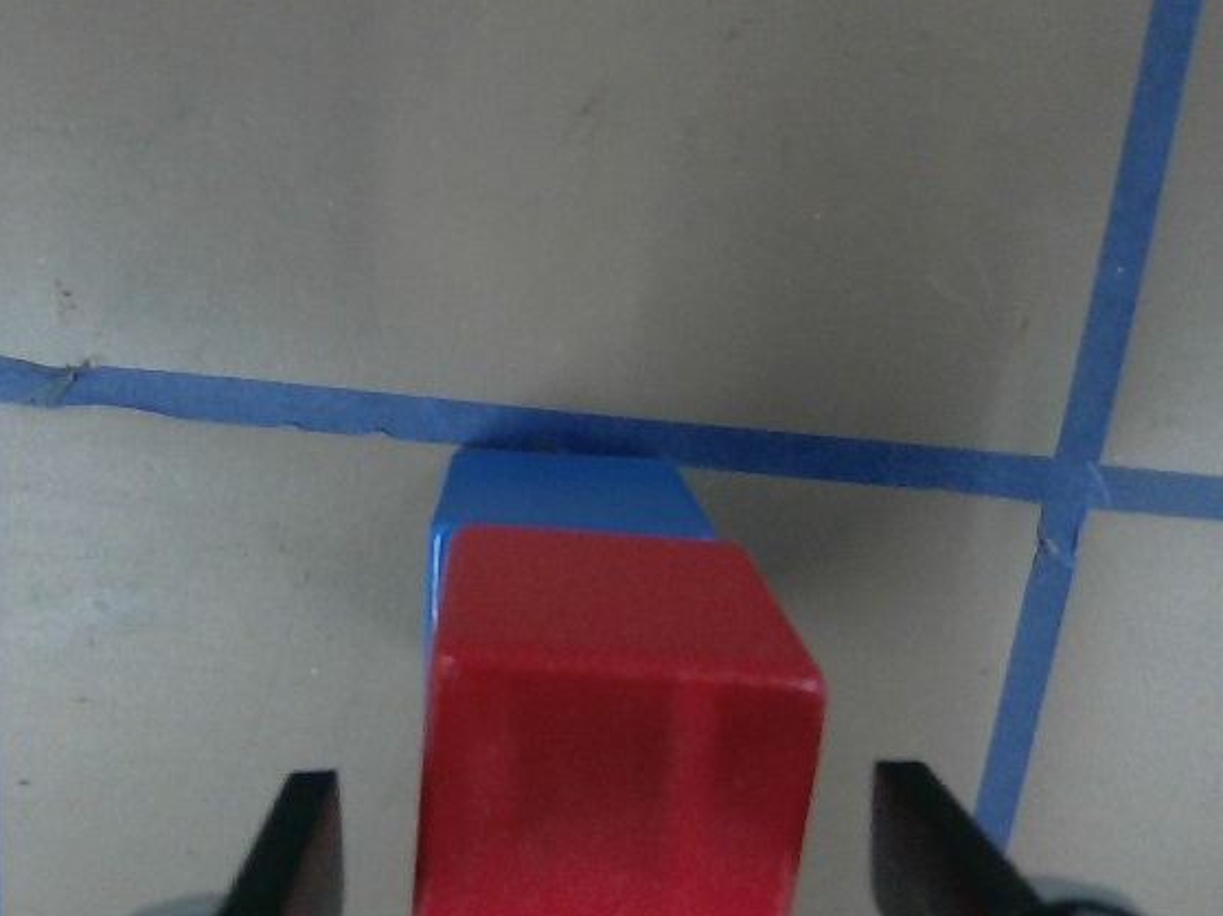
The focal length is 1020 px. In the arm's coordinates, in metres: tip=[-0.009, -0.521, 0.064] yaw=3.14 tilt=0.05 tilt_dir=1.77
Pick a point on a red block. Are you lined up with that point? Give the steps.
Red block: pixel (619, 739)
Spot straight below the gripper: (601, 800)
Offset right in the image ≈ 0.000 m
Offset up in the image ≈ 0.026 m
Image right, in the arm's axes = (cos(yaw), sin(yaw)) = (cos(3.14), sin(3.14)) = (-1.000, 0.002)
Image up, in the arm's axes = (-sin(yaw), cos(yaw)) = (-0.002, -1.000)
Move = offset right × image right + offset up × image up = 0.000 × (-1.000, 0.002) + 0.026 × (-0.002, -1.000) = (0.000, -0.026) m
Target = tip + move = (-0.009, -0.521) + (0.000, -0.026) = (-0.009, -0.547) m
Distance to move = √(0.000² + (-0.026)²) = 0.026 m
Lined up (within 0.02 m)? 0.026 ≥ 0.02, so no
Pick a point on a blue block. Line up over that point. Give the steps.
Blue block: pixel (566, 498)
Spot straight below the gripper: (601, 800)
Offset right in the image ≈ -0.003 m
Offset up in the image ≈ 0.041 m
Image right, in the arm's axes = (cos(yaw), sin(yaw)) = (cos(3.14), sin(3.14)) = (-1.000, 0.002)
Image up, in the arm's axes = (-sin(yaw), cos(yaw)) = (-0.002, -1.000)
Move = offset right × image right + offset up × image up = -0.003 × (-1.000, 0.002) + 0.041 × (-0.002, -1.000) = (0.003, -0.041) m
Target = tip + move = (-0.009, -0.521) + (0.003, -0.041) = (-0.006, -0.562) m
Distance to move = √(0.003² + (-0.041)²) = 0.041 m
Lined up before the move (within 0.02 m)? 0.041 ≥ 0.02, so no
